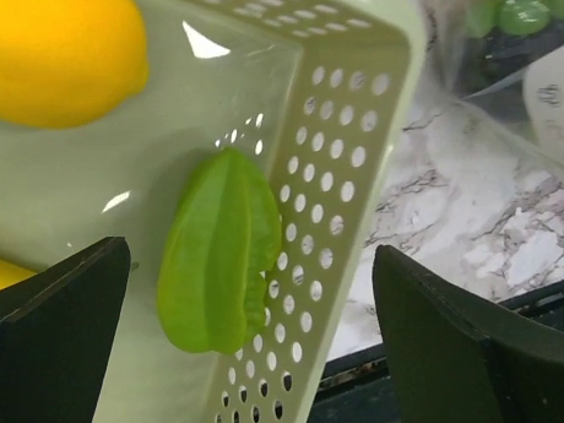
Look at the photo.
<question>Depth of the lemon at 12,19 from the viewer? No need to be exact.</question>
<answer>Around 0.14 m</answer>
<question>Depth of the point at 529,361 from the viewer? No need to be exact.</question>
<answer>Around 0.06 m</answer>
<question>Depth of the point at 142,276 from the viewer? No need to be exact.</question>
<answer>Around 0.24 m</answer>
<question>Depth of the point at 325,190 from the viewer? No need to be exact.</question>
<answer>Around 0.21 m</answer>
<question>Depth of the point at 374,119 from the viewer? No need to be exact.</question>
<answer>Around 0.19 m</answer>
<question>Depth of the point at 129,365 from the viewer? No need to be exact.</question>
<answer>Around 0.26 m</answer>
